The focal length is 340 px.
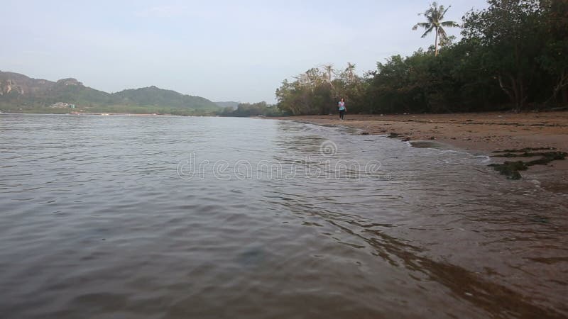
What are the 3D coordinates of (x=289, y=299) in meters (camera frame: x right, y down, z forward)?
(0.03, 0.89, 2.19)

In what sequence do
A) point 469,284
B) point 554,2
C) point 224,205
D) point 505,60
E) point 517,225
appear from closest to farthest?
point 469,284, point 517,225, point 224,205, point 554,2, point 505,60

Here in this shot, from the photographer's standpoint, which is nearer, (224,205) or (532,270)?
(532,270)

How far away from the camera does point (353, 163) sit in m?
8.02

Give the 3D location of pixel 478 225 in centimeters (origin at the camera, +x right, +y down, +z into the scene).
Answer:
(196, 67, 345)

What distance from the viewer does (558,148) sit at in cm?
745

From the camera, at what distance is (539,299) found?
81.9 inches

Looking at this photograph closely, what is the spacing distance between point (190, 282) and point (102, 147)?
10968mm

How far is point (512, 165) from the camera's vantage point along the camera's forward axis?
6.05 meters

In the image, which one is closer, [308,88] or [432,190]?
[432,190]

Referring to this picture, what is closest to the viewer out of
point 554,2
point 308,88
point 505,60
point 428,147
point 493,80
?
point 428,147

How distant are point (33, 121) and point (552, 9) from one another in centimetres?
4608

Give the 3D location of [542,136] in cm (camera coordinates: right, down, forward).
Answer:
(718, -64, 954)

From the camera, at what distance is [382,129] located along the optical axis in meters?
18.6

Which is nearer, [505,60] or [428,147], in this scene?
[428,147]

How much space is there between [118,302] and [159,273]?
41 centimetres

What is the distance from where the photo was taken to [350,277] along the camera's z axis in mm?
2473

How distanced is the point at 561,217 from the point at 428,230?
4.72 feet

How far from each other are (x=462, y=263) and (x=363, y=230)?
101cm

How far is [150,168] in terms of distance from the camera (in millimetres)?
7453

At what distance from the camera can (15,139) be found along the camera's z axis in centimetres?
1446

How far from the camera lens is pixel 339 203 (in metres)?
4.48

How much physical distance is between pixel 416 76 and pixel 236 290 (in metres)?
33.1
